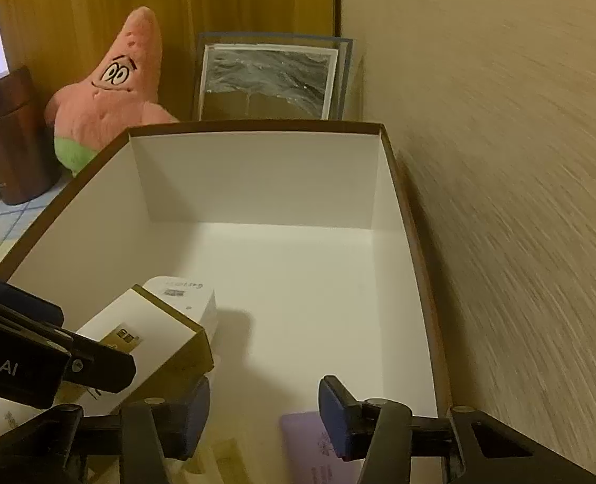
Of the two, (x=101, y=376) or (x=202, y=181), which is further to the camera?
(x=202, y=181)

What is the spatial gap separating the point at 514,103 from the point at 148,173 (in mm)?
337

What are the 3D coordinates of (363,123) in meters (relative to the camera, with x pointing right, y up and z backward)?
(0.060, 0.107, -0.343)

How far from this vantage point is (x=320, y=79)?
44.8 centimetres

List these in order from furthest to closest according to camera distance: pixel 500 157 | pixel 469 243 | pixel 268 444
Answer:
pixel 469 243 → pixel 268 444 → pixel 500 157

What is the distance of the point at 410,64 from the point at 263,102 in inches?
8.88

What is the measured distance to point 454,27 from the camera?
228mm

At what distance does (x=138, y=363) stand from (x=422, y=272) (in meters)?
0.151

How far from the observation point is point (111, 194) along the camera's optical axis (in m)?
0.330

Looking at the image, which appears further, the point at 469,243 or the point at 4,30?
the point at 4,30

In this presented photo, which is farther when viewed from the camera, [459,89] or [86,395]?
[459,89]

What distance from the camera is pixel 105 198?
0.319 metres

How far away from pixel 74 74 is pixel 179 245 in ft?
1.147

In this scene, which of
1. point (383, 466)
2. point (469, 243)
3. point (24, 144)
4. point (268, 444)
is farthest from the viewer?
point (24, 144)

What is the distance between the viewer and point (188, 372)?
0.632 ft

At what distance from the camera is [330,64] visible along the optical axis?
0.438 meters

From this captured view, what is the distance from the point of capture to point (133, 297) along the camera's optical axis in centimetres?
21.3

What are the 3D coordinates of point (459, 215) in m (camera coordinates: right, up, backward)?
(0.112, 0.021, -0.259)

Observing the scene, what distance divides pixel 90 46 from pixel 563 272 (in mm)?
606

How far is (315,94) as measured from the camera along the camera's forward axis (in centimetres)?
45.6

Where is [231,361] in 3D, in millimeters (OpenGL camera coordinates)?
(-49, -89, -282)

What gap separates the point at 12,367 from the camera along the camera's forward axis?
0.080 m

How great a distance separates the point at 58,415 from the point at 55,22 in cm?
59.4
